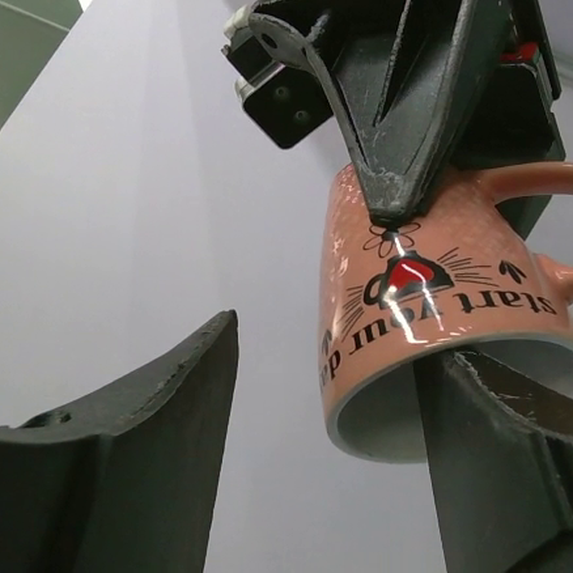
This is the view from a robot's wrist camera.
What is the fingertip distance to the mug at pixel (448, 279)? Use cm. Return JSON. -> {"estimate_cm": 4.2}
